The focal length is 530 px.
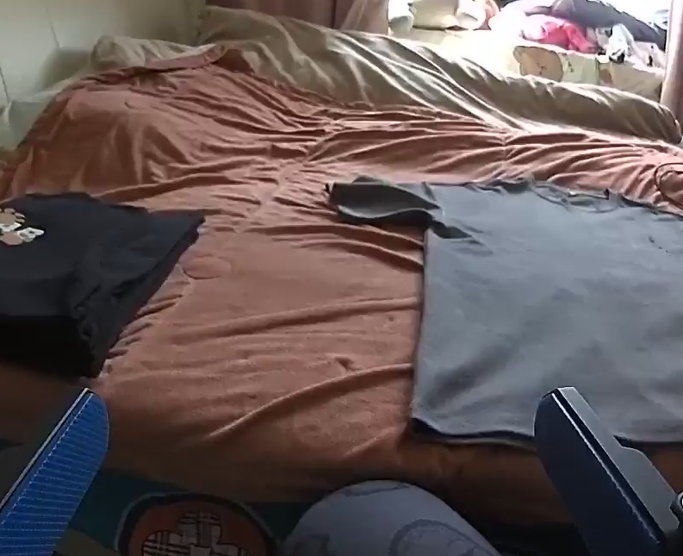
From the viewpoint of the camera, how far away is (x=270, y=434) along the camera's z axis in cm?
38.9

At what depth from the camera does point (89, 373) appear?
0.398 meters

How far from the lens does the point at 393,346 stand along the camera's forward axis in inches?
19.59

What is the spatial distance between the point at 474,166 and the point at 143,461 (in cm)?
84.2

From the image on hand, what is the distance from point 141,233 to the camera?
0.590 meters

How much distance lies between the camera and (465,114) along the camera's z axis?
4.287 feet

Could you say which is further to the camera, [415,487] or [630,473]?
[415,487]

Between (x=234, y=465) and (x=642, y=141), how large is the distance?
4.406 ft

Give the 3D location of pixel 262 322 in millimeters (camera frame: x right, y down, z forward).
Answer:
(-77, 44, 511)

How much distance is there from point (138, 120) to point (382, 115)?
1.923ft

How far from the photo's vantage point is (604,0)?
1846 millimetres

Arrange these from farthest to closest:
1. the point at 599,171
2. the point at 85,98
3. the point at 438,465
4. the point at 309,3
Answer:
1. the point at 309,3
2. the point at 599,171
3. the point at 85,98
4. the point at 438,465

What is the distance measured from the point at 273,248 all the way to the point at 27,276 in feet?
1.000

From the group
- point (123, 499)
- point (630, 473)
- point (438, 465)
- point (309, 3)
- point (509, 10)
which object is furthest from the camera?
point (509, 10)

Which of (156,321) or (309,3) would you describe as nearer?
(156,321)

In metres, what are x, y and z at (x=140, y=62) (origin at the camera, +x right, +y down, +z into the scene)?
(-0.452, -0.482, 1.062)

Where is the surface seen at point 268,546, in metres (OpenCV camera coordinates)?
(-0.065, 0.253, 0.448)

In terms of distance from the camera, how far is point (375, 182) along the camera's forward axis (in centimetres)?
82.3

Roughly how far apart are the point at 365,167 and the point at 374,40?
0.730 meters

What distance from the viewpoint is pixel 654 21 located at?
1.894 meters

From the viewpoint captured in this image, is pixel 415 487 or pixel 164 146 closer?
pixel 415 487

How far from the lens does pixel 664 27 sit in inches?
73.54

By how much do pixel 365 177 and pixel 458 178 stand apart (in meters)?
0.205
